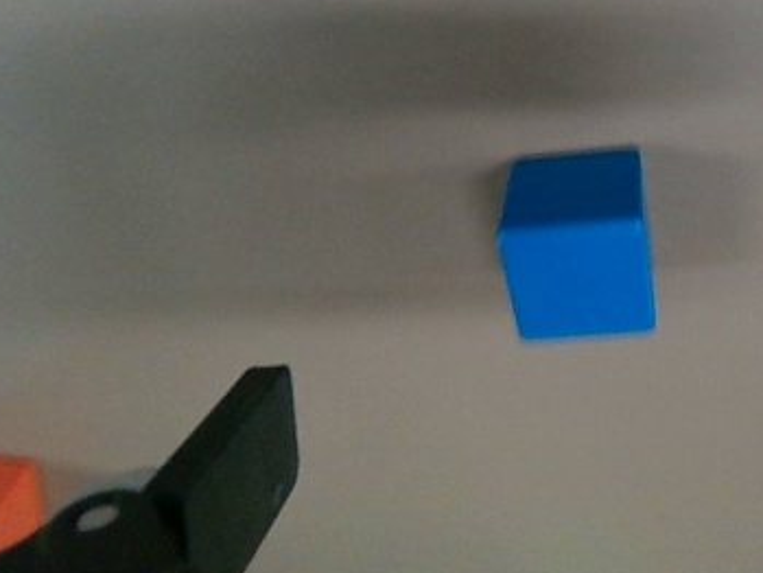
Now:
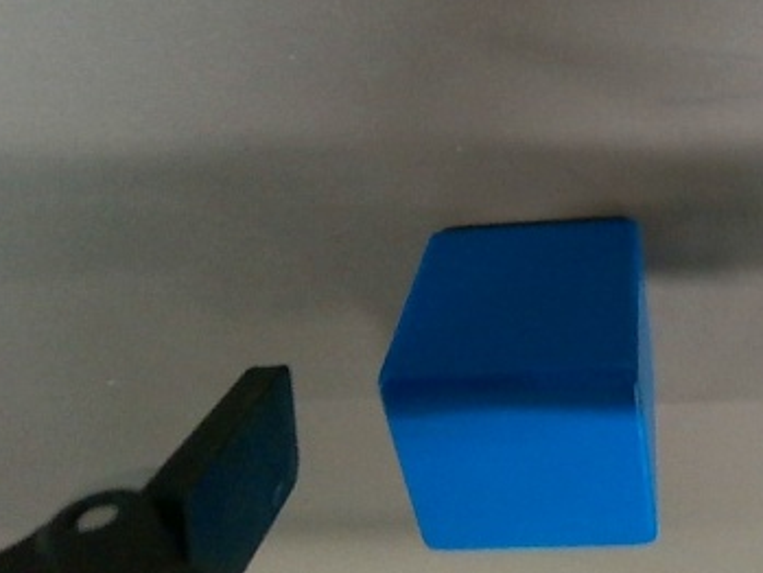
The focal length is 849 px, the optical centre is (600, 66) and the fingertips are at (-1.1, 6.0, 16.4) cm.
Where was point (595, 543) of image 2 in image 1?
[617, 331]
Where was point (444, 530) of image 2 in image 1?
[530, 323]
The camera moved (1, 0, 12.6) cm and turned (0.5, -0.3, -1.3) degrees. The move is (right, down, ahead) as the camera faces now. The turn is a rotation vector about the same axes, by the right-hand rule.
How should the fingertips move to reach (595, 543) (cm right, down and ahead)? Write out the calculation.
In image 1: (617, 331)
Lens distortion: small
With the camera's turn undone = (617, 331) rotated by (-0.5, 0.3, 1.3) degrees = (615, 340)
Shift in y = 340 - 543 = -203 px
Pixels from centre = 340 - 66 = 274 px
Depth = (focal length * move down - pixels from centre * move ahead) / shift = (849 * 0 - 274 * 12.6) / (-203) = (0 - 3452.4) / (-203) = -3452.4 / (-203) = 17.0 cm
Right of the camera = (x - centre x) * depth / focal length = (595 - 600) * 17.0 / 849 = -0.1 cm
Down from the camera = (y - centre y) * depth / focal length = (543 - 66) * 17.0 / 849 = 9.6 cm
Offset = (right, down, depth) - fingertips = (-0.1, 9.6, 17.0) - (-1.1, 6.0, 16.4) = (1.0, 3.6, 0.6) cm
Would closing now pinch that exact spot? no
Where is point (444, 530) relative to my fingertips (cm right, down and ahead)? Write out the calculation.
In image 1: (530, 323)
Lens distortion: small
With the camera's turn undone = (530, 323) rotated by (-0.5, 0.3, 1.3) degrees = (528, 329)
Shift in y = 329 - 530 = -201 px
Pixels from centre = 329 - 66 = 263 px
Depth = (focal length * move down - pixels from centre * move ahead) / shift = (849 * 0 - 263 * 12.6) / (-201) = (0 - 3313.8) / (-201) = -3313.8 / (-201) = 16.5 cm
Right of the camera = (x - centre x) * depth / focal length = (444 - 600) * 16.5 / 849 = -3.0 cm
Down from the camera = (y - centre y) * depth / focal length = (530 - 66) * 16.5 / 849 = 9.0 cm
Offset = (right, down, depth) - fingertips = (-3.0, 9.0, 16.5) - (-1.1, 6.0, 16.4) = (-1.9, 3.0, 0.1) cm
Would closing now pinch that exact spot? no
